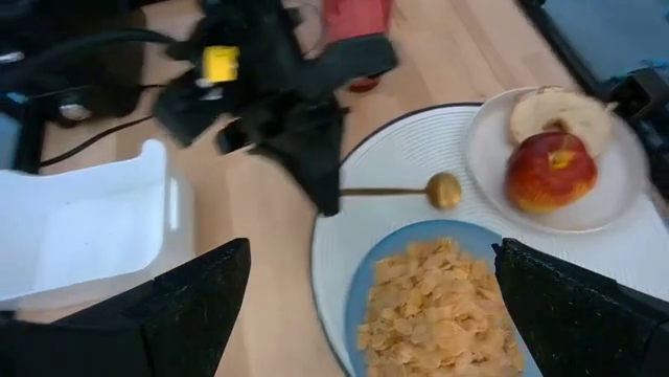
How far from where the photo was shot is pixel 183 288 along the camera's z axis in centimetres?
7.1

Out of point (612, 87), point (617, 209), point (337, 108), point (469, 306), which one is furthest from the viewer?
point (612, 87)

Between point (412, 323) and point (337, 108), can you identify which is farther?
point (412, 323)

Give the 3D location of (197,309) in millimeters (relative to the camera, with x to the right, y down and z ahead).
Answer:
(-32, 26, 76)

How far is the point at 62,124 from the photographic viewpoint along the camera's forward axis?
1.508ft

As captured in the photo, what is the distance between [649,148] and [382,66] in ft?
1.28

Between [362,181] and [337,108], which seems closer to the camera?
[337,108]

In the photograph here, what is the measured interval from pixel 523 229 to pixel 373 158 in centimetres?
18.2

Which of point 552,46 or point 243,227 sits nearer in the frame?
point 243,227

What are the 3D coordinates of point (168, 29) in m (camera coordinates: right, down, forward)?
(-0.276, -0.265, 0.548)

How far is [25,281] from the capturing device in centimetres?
36.2

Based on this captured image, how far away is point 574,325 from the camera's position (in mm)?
73

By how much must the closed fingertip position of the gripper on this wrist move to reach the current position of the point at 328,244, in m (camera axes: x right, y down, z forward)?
(-0.020, 0.038, 0.258)

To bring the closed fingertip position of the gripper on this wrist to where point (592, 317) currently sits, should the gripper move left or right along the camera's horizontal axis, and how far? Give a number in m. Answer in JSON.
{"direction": "right", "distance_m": 0.042}

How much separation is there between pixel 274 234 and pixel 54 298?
8.42 inches

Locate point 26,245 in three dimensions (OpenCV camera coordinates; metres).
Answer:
(-0.345, 0.059, 0.372)

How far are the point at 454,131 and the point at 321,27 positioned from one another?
268mm

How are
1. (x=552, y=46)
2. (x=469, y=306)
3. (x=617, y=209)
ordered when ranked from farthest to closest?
(x=552, y=46), (x=617, y=209), (x=469, y=306)

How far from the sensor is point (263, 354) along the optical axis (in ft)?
1.07

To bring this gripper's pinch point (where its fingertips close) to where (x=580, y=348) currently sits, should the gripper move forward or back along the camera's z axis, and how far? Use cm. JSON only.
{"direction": "back", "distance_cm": 3.7}

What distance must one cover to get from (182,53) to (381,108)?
0.29 metres

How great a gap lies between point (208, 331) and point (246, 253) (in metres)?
0.03

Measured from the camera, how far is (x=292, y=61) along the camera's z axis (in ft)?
0.72

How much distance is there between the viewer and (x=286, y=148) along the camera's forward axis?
0.770ft

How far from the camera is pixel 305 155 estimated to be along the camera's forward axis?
23.6 centimetres

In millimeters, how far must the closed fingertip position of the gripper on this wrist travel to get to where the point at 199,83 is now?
142

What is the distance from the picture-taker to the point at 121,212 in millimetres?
404
